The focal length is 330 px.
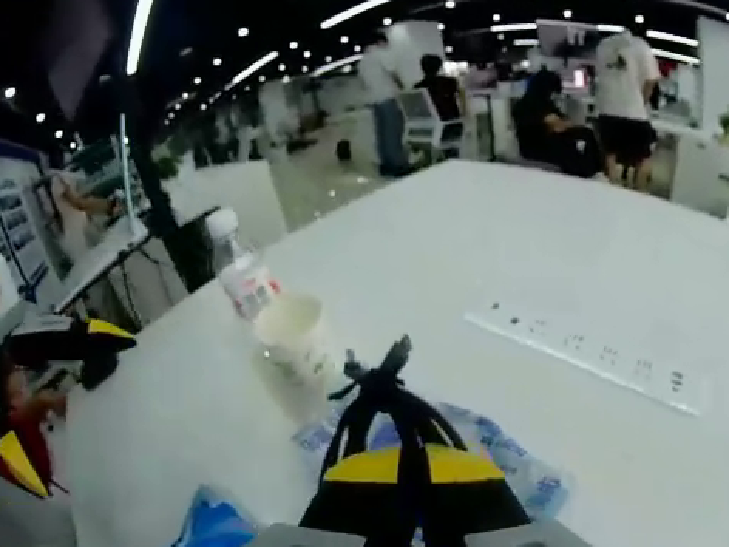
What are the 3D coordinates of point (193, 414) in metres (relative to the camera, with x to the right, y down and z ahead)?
(-0.205, 0.155, 0.319)

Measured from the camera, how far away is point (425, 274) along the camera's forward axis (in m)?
0.449

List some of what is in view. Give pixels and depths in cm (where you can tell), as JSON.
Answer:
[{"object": "cable", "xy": [382, 388]}, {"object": "flush power strip", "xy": [592, 357], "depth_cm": 25.7}]

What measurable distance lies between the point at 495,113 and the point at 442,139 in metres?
0.937

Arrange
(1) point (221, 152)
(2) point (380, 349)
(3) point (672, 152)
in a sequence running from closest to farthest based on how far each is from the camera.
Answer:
(2) point (380, 349) < (3) point (672, 152) < (1) point (221, 152)

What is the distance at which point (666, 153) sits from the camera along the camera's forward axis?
1.636m

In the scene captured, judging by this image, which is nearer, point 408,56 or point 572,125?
point 572,125

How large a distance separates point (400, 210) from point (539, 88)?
1970mm

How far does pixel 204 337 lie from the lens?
1.458 feet

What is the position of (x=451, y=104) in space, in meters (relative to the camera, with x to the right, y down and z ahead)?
(0.703, -1.498, 2.524)

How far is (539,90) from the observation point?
1795mm

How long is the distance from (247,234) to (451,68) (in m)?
2.605

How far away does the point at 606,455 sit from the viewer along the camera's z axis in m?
0.174

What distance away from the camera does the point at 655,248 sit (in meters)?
0.377

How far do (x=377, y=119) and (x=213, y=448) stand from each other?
3508 mm

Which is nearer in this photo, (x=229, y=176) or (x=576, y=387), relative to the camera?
(x=576, y=387)

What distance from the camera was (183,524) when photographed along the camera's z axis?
20.1 cm

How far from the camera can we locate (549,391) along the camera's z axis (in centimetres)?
24.4
